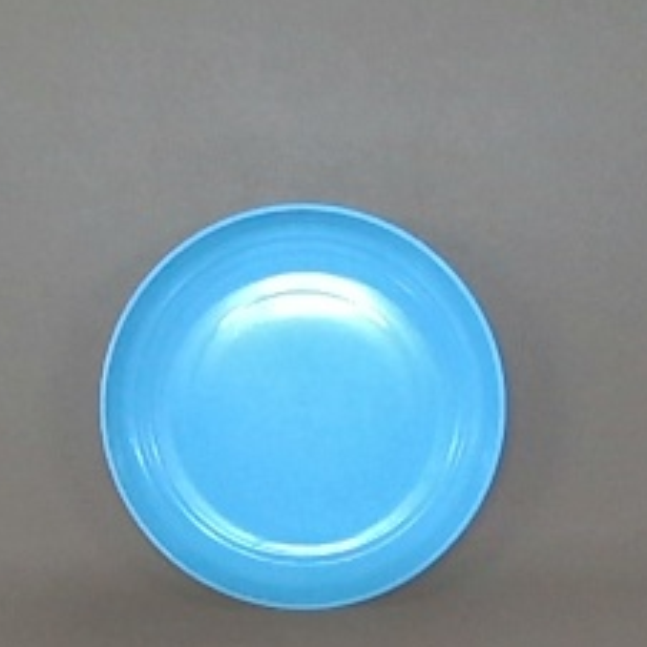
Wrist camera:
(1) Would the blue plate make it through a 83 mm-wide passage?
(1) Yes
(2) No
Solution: 2
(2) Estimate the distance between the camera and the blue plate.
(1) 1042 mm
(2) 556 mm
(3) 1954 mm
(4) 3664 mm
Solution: 2
